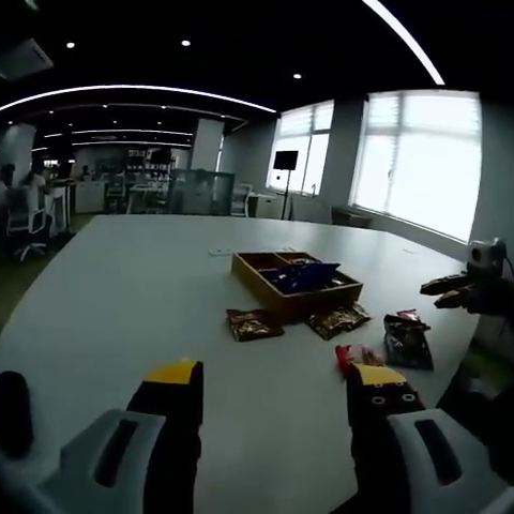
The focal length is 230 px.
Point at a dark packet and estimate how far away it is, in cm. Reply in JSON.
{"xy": [251, 326], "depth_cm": 30.8}
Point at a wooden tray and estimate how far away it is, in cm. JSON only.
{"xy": [288, 307], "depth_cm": 34.2}
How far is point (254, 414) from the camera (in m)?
0.18
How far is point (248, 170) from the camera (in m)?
5.09
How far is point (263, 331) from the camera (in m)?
0.30
